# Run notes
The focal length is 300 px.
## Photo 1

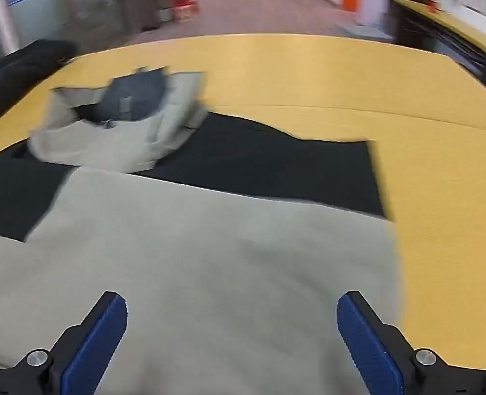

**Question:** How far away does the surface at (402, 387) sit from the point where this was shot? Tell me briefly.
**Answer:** Maybe 0.057 metres.

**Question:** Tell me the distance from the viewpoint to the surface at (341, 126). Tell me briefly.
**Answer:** Somewhere near 0.290 metres.

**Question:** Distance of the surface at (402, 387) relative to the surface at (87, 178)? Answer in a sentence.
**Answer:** It's about 0.255 metres.

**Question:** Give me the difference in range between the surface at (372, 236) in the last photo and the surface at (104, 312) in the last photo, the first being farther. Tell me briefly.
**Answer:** 0.097 metres, approximately.

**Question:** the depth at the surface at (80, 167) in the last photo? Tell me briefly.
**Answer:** Approximately 0.245 metres.

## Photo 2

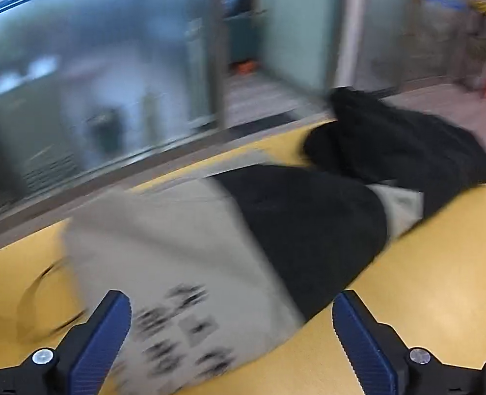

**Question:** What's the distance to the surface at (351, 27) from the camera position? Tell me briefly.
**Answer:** 2.029 metres from the camera.

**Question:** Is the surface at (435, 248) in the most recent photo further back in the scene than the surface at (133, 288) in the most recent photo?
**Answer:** yep

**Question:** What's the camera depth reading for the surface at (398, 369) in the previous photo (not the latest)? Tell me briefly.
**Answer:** About 0.062 metres.

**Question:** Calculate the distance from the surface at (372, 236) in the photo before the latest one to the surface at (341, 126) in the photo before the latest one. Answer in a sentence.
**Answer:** The distance is about 0.144 metres.

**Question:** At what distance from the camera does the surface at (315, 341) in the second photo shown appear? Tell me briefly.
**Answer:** Close to 0.315 metres.

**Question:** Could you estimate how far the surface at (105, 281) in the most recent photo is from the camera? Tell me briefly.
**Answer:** 0.321 metres, roughly.

